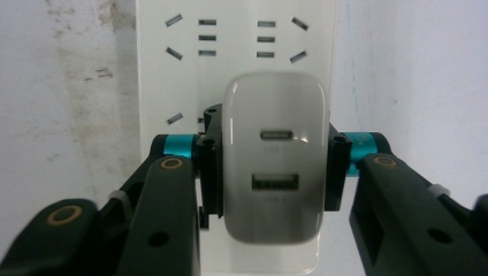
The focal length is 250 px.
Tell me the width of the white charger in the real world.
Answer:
35 mm
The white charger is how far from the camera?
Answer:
83 mm
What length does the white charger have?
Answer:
59 mm
